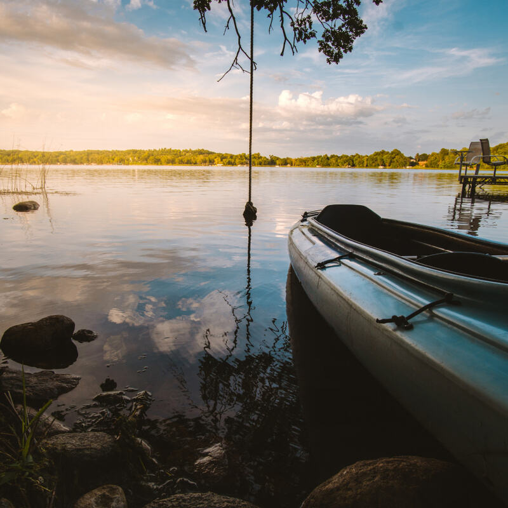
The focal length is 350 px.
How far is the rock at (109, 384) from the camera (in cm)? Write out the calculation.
Edge pixels: (99, 385), (117, 385)
Actual span ≈ 16.3 cm
Apparent span = 117 - 99 = 18 px
Depth = focal length × actual span / apparent span = 350 × 16.3 / 18 = 316.9 cm
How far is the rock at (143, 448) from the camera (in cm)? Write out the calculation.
Edge pixels: (136, 437), (152, 456)
Actual span ≈ 16.6 cm
Apparent span = √((152 - 136)² + (456 - 437)²) = 25 px
Depth = focal length × actual span / apparent span = 350 × 16.6 / 25 = 232.4 cm
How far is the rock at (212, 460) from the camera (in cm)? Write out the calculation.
Edge pixels: (214, 444), (213, 483)
Actual span ≈ 26.1 cm
Apparent span = √((214 - 213)² + (483 - 444)²) = 39 px
Depth = focal length × actual span / apparent span = 350 × 26.1 / 39 = 234.2 cm
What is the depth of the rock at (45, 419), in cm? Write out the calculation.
Edge pixels: (15, 405), (60, 433)
Actual span ≈ 37.9 cm
Apparent span = √((60 - 15)² + (433 - 405)²) = 53 px
Depth = focal length × actual span / apparent span = 350 × 37.9 / 53 = 250.3 cm
